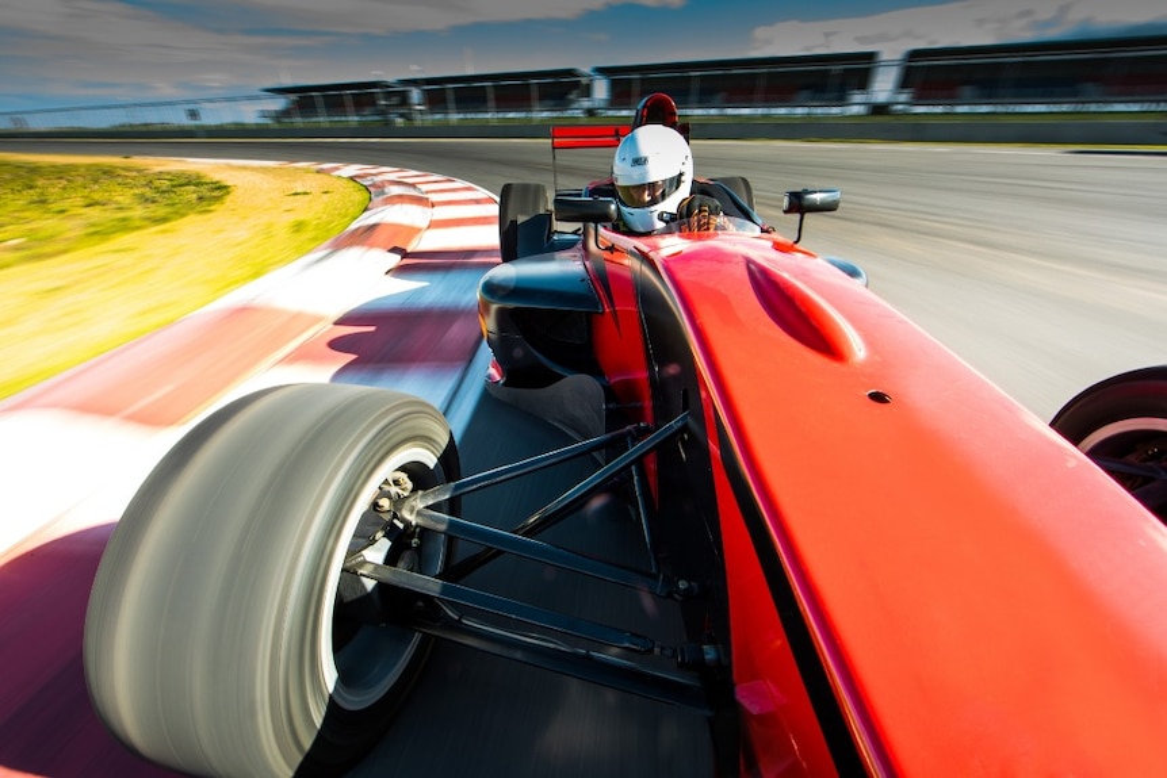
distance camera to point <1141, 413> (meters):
1.35
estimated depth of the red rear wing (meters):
3.11
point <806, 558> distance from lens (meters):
1.00
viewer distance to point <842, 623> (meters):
0.95
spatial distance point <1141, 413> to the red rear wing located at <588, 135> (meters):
2.43
